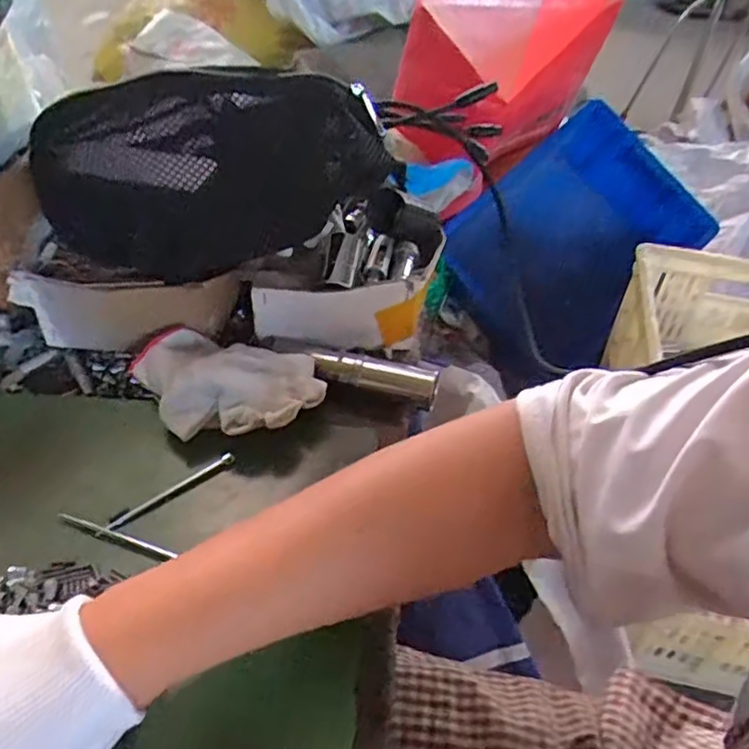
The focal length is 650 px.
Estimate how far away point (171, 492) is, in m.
0.389
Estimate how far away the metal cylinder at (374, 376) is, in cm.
45.5
